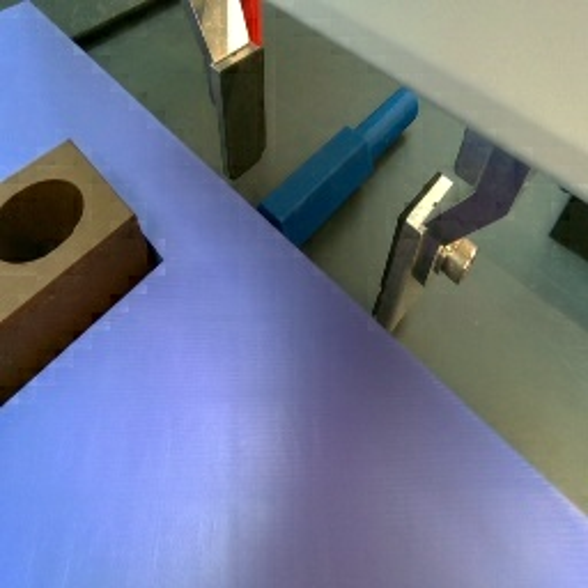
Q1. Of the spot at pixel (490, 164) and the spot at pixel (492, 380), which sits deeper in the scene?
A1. The spot at pixel (492, 380)

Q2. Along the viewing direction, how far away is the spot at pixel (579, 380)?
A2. 13 centimeters

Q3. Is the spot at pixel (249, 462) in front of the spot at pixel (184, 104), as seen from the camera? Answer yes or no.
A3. Yes

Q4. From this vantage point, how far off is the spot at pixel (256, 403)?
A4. 7 centimeters

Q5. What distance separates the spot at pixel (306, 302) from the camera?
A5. 8 centimeters

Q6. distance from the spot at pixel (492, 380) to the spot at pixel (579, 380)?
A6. 3 centimeters

